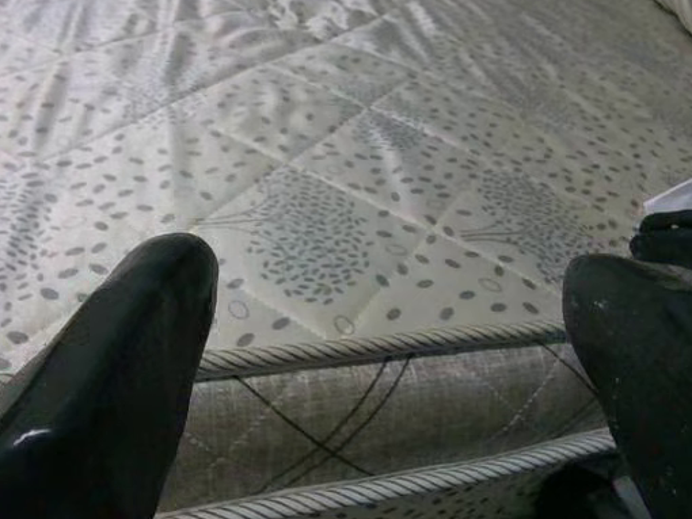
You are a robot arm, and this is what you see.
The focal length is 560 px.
Compute the depth of the surface at 449,149 in camera coordinates. Use centimeters. A rough figure will do. Approximately 38 cm.
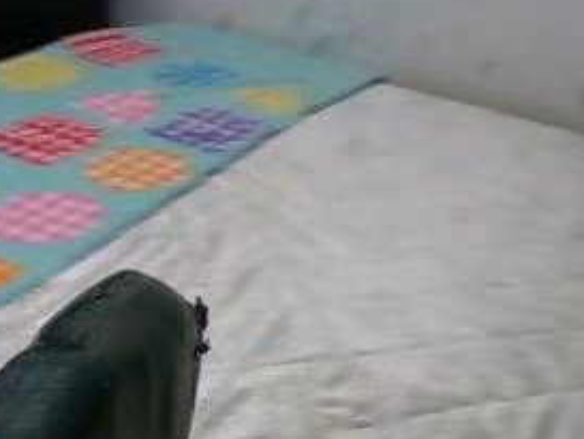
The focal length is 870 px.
Compute the depth of the surface at 114,153 in camera coordinates. Use centimeters. A rough figure will do. Approximately 122 cm.
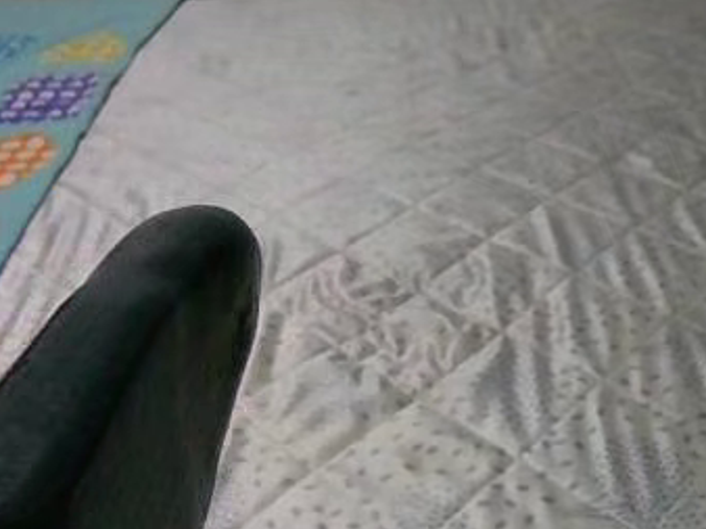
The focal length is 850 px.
Compute the depth of the surface at 42,285 in camera coordinates. Use centimeters. A rough figure will do. Approximately 82 cm.
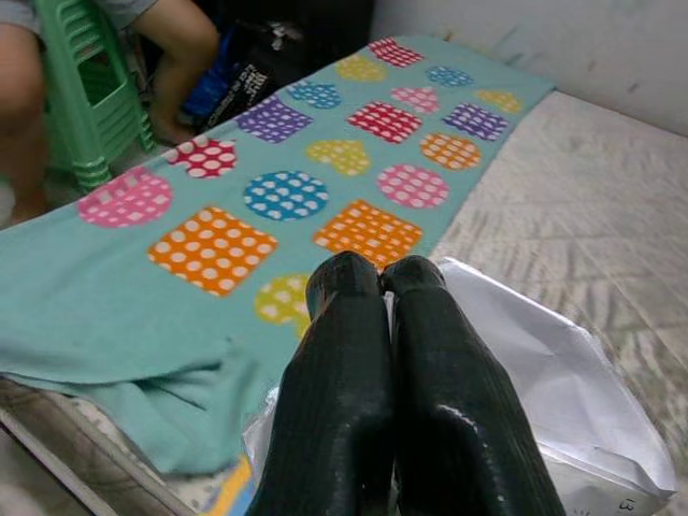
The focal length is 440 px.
Compute the depth of the surface at 598,145 in camera coordinates. Use centimeters. A rough figure will do. Approximately 101 cm.
